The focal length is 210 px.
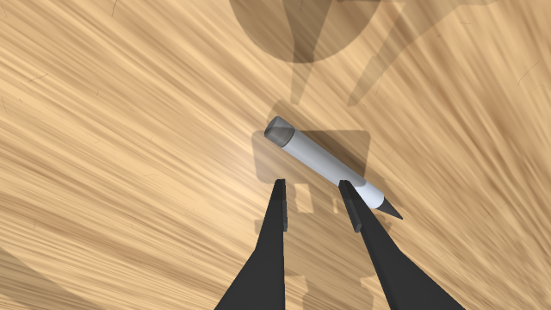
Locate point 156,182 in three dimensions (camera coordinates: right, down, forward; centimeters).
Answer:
(-9.0, 2.0, 15.6)

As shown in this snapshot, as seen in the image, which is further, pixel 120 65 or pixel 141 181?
pixel 141 181

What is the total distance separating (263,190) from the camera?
158 millimetres

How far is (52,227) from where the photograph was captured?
187 mm

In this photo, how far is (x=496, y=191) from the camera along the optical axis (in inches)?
6.09

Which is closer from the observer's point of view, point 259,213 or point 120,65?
point 120,65

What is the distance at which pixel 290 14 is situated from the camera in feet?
0.324

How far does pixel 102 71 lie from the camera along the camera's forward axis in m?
0.114

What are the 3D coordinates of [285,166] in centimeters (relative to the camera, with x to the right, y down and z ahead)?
(0.7, 0.8, 14.6)

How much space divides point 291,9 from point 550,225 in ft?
0.876

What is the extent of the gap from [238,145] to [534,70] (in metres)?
0.169

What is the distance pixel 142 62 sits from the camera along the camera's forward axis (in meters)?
0.111

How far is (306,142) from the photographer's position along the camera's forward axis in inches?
4.81

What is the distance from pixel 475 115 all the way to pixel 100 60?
216 mm

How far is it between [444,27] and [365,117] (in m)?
0.054

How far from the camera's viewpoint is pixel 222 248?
0.199 meters

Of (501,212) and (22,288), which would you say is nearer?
(501,212)

